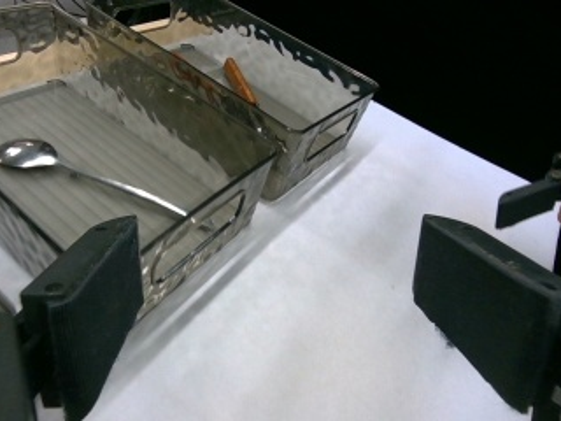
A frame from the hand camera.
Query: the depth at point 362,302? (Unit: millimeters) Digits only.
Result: 294
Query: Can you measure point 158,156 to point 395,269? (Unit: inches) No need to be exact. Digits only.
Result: 9
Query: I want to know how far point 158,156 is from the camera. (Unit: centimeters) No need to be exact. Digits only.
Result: 34
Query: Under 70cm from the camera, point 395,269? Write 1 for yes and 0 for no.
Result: 1
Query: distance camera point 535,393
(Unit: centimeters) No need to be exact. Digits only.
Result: 7
